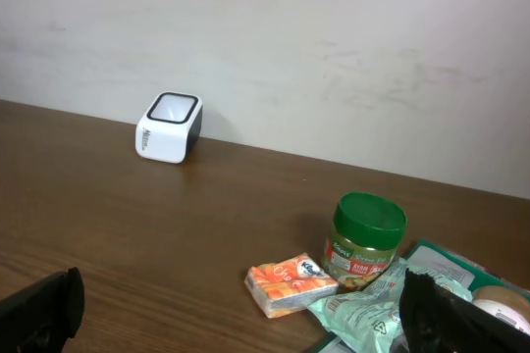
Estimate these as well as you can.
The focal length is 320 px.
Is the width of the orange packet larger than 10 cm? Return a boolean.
False
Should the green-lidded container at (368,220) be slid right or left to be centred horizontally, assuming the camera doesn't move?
Left
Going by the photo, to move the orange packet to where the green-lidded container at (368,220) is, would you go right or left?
Right
